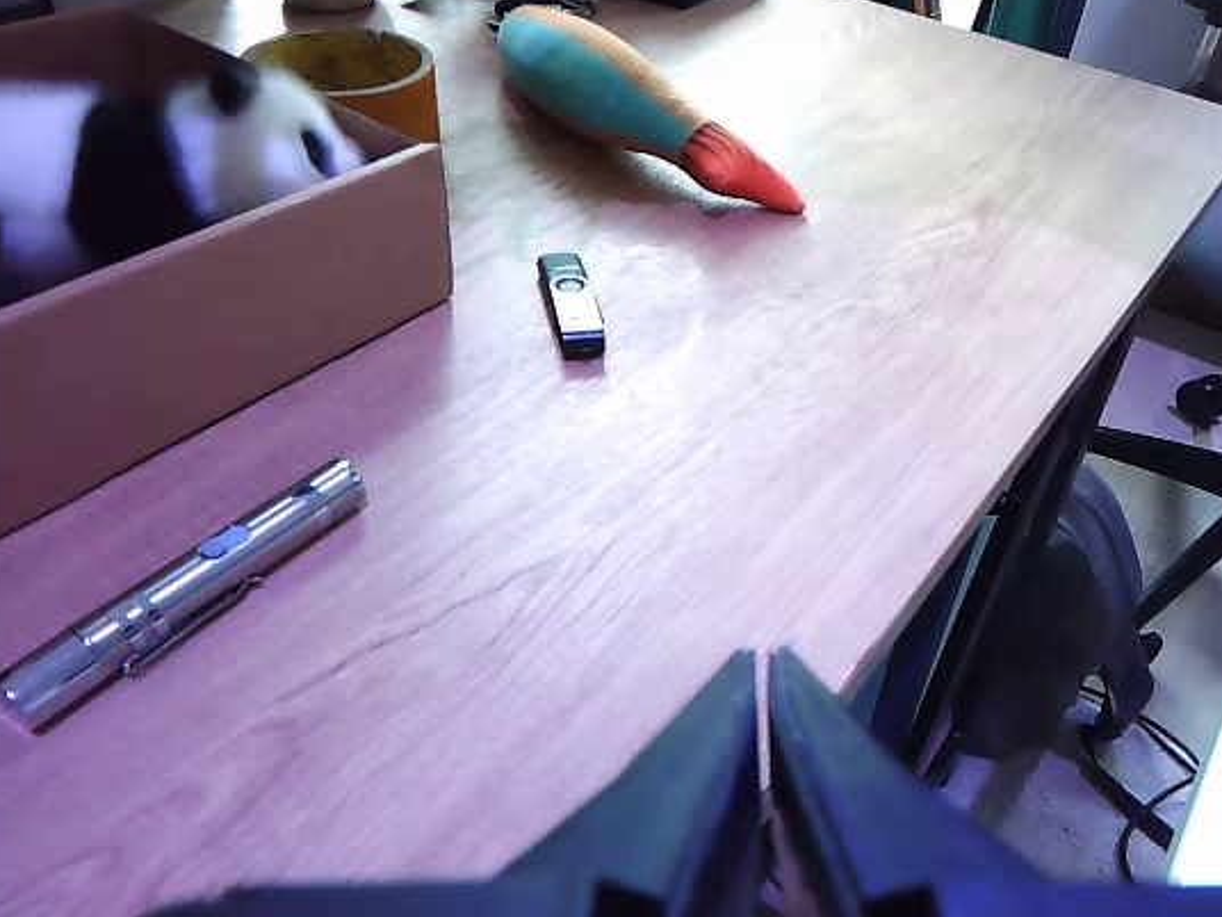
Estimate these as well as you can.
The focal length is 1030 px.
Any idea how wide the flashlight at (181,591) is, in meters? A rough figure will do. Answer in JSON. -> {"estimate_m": 0.02}
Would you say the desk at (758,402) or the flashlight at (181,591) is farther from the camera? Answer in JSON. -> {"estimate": "desk"}
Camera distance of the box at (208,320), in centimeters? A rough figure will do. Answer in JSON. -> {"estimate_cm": 34}
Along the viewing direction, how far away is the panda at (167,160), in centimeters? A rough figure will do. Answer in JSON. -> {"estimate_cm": 36}
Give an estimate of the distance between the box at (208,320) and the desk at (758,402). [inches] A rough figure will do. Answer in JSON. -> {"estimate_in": 8}
